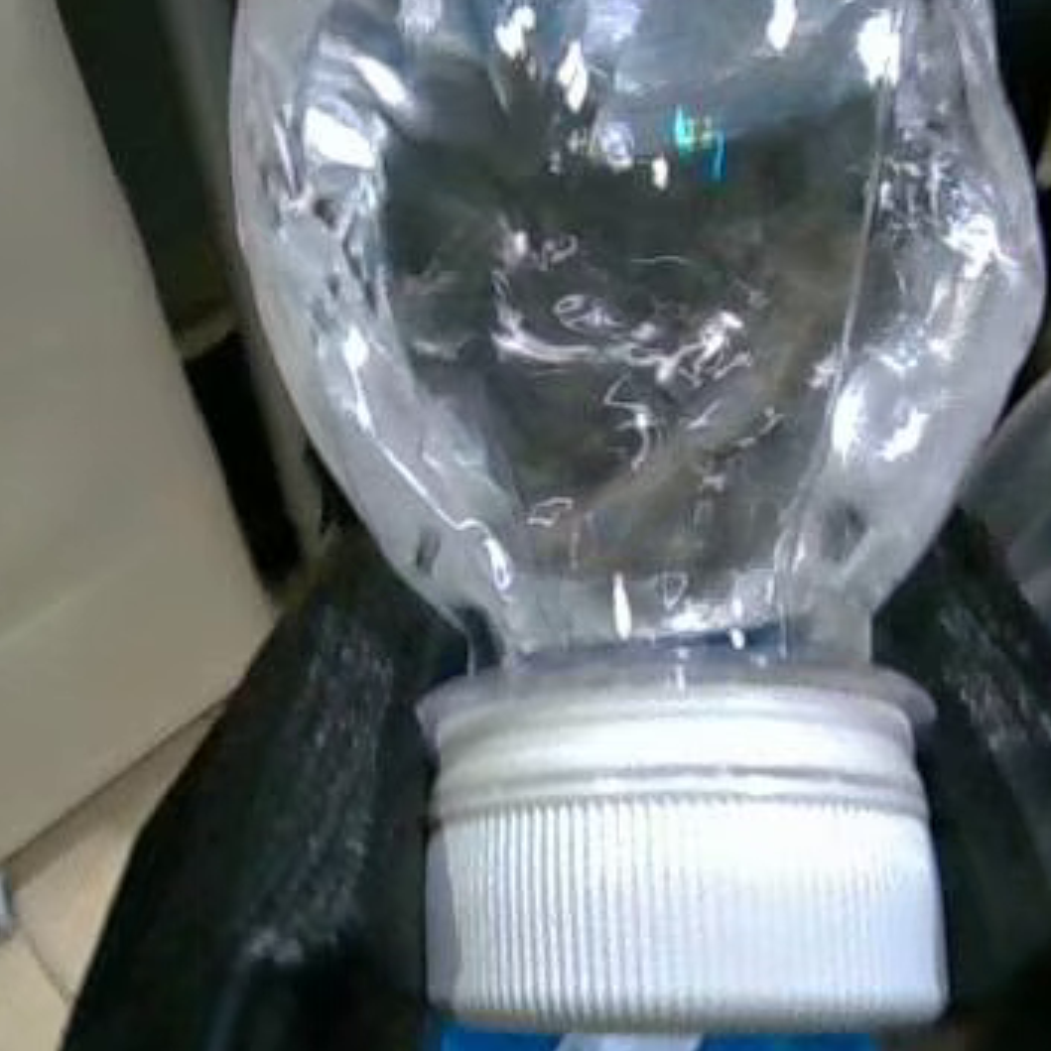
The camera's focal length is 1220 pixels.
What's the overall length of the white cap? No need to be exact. That's around 26 millimetres.
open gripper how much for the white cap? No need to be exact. About 17 millimetres.
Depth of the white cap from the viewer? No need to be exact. Roughly 59 millimetres.
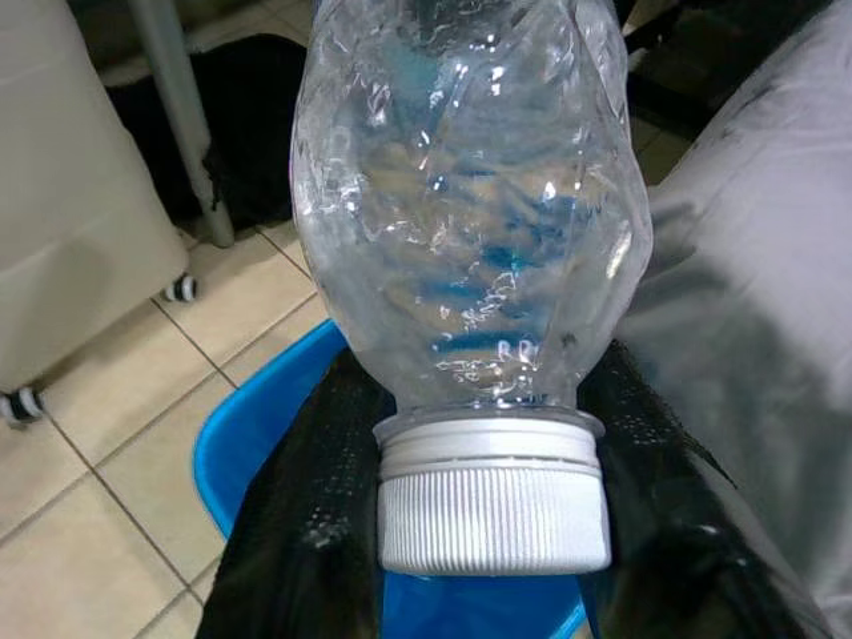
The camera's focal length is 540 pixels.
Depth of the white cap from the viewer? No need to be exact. Roughly 59 millimetres.
